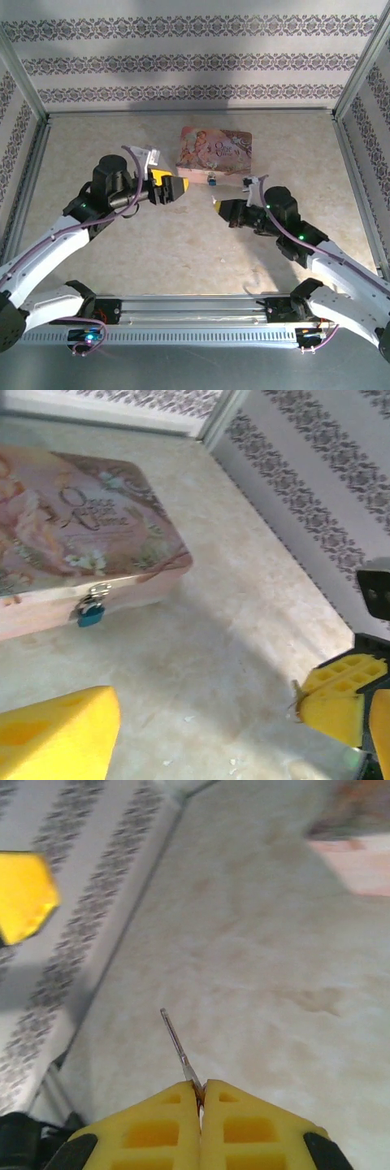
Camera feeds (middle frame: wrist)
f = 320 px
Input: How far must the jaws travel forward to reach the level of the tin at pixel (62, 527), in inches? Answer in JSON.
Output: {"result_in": 9.2}
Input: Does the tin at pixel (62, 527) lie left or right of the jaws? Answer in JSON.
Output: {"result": "left"}
